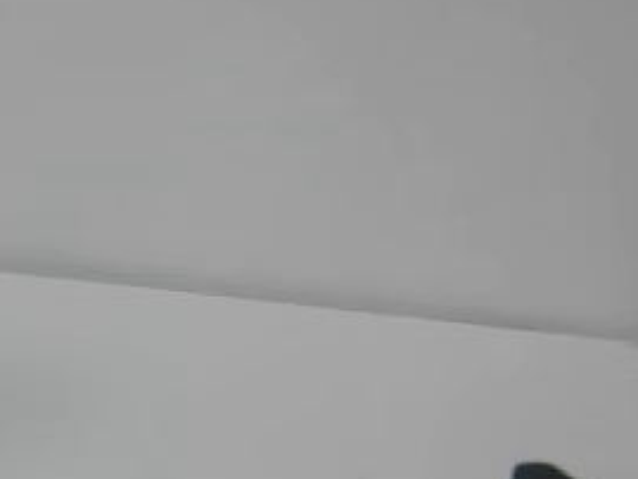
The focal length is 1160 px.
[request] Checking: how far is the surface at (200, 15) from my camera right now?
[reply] 0.692 m
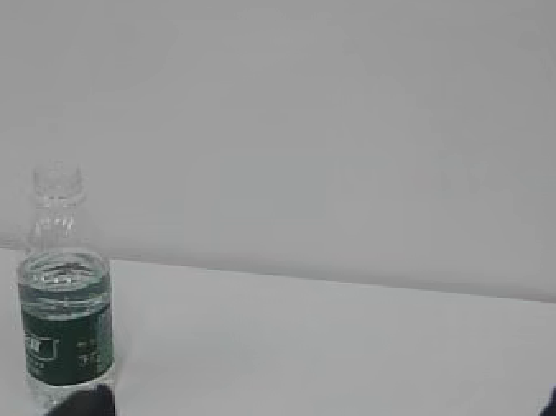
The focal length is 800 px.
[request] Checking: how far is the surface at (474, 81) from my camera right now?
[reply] 0.683 m
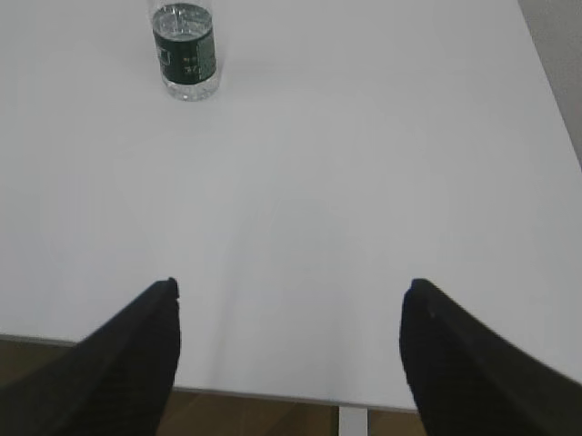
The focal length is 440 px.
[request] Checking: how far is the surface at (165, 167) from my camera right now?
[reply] 0.429 m
